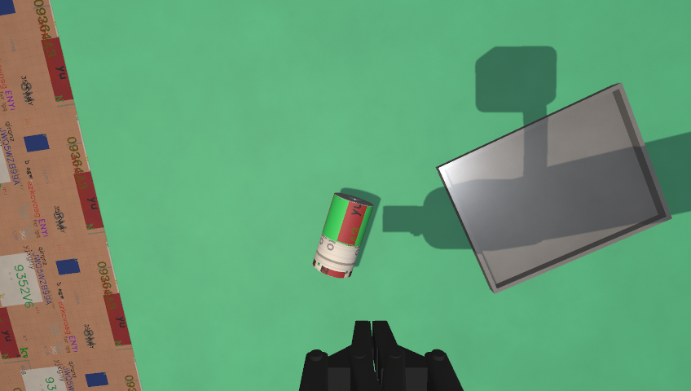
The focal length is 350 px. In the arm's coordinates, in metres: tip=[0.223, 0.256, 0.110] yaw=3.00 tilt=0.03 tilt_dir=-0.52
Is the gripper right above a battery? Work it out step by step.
Battery: at (342, 235)
Where the gripper would land: (363, 242)
Gap right in the image ≈ -0.017 m
Gap up in the image ≈ 0.015 m
Image right, in the arm's axes = (cos(yaw), sin(yaw)) = (cos(3.00), sin(3.00)) = (-0.990, 0.141)
Image up, in the arm's axes = (-sin(yaw), cos(yaw)) = (-0.141, -0.990)
Move = gap right · image right + gap up · image up = -0.017 · (-0.990, 0.141) + 0.015 · (-0.141, -0.990) = (0.015, -0.017) m
New position = tip + move = (0.223, 0.256) + (0.015, -0.017) = (0.238, 0.239) m
Length of the move = √(0.015² + (-0.017)²) = 0.023 m
Lined up (within 0.02 m)? 0.023 ≥ 0.02, so no
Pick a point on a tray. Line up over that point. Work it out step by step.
Tray: at (556, 189)
Where the gripper would land: (363, 242)
Gap right in the image ≈ 0.156 m
Gap up in the image ≈ 0.046 m
Image right, in the arm's axes = (cos(yaw), sin(yaw)) = (cos(3.00), sin(3.00)) = (-0.990, 0.141)
Image up, in the arm's axes = (-sin(yaw), cos(yaw)) = (-0.141, -0.990)
Move = gap right · image right + gap up · image up = 0.156 · (-0.990, 0.141) + 0.046 · (-0.141, -0.990) = (-0.161, -0.024) m
New position = tip + move = (0.223, 0.256) + (-0.161, -0.024) = (0.062, 0.232) m
Length of the move = √((-0.161)² + (-0.024)²) = 0.163 m
Lined up before the move (within 0.02 m)? 0.163 ≥ 0.02, so no
